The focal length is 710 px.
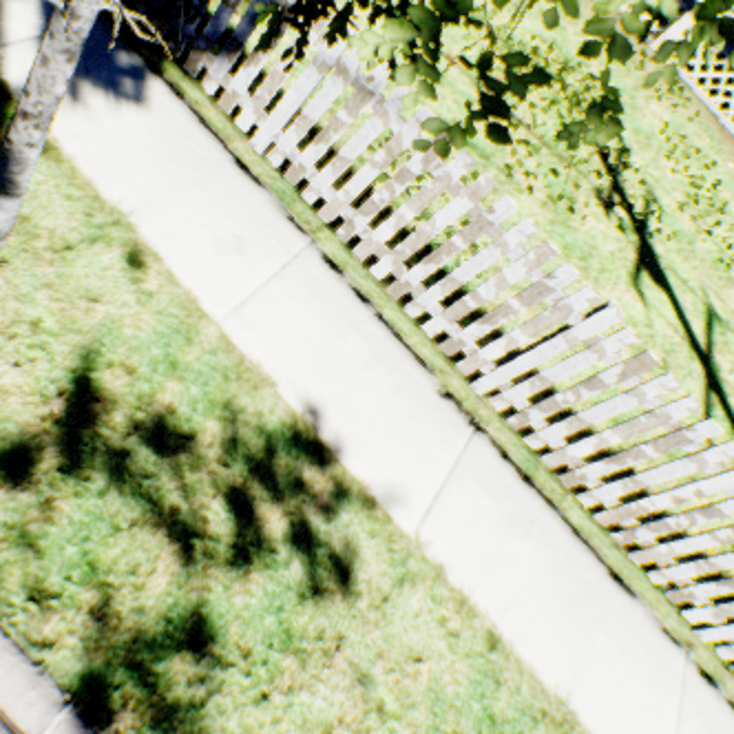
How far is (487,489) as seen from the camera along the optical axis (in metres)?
5.12

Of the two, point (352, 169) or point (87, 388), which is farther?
point (352, 169)

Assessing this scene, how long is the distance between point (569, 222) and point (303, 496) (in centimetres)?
508

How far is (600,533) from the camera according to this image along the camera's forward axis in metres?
5.65

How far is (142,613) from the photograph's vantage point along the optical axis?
10.9 ft

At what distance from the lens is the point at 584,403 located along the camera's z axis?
649 centimetres

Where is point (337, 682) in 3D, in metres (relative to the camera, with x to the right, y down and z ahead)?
(-0.18, 1.57, 3.81)

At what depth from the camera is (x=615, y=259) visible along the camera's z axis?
812 cm

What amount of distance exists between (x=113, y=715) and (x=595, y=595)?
3460mm

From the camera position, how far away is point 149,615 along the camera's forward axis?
3.33m

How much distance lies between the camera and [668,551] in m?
5.61

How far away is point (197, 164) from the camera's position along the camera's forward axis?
469cm

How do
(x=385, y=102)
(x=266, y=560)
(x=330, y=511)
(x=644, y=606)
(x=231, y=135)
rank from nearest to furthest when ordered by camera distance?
1. (x=266, y=560)
2. (x=330, y=511)
3. (x=385, y=102)
4. (x=231, y=135)
5. (x=644, y=606)

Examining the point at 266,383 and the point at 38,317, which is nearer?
the point at 38,317

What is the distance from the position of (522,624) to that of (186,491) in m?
2.38

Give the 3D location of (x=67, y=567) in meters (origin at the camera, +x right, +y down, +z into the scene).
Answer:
(-1.36, 0.89, 3.18)

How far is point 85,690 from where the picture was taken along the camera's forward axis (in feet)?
9.99

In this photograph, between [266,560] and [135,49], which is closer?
[266,560]

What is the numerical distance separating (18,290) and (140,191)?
1124 millimetres

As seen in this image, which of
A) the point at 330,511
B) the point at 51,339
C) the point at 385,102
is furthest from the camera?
the point at 385,102

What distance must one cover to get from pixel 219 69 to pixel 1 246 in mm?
2270

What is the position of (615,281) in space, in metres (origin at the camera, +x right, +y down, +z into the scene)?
(2.61, -0.97, 7.88)

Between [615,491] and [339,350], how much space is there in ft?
7.62
